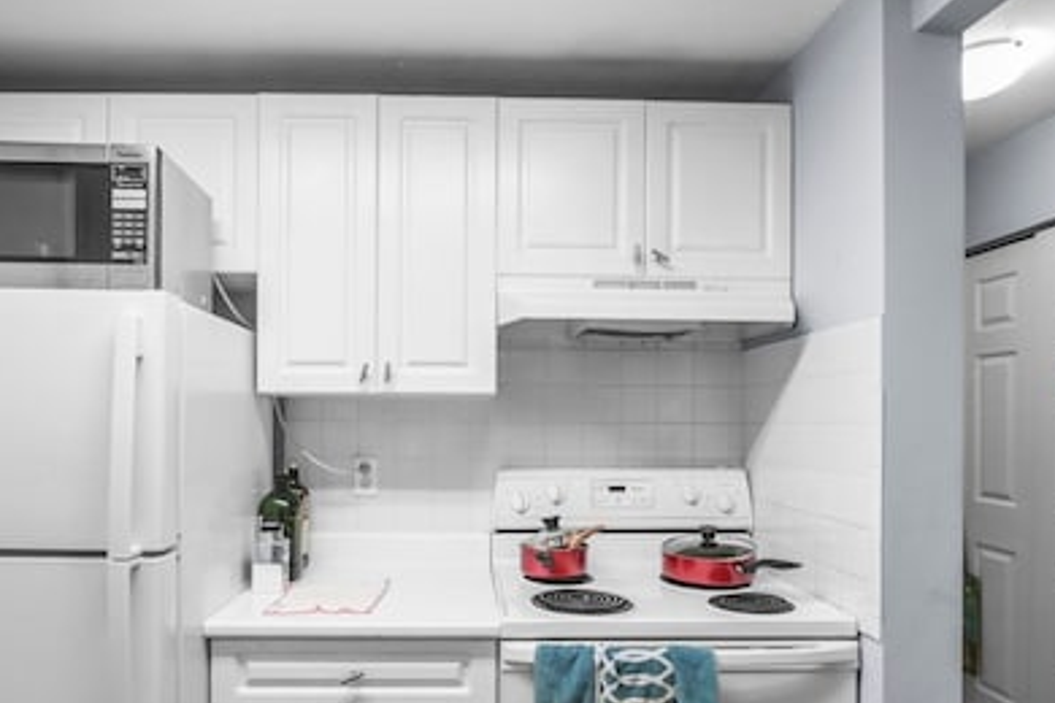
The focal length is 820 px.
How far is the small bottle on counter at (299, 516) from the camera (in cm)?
238.6
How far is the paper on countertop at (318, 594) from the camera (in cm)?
210.7
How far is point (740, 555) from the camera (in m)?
2.250
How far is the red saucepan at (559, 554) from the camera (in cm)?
227.5
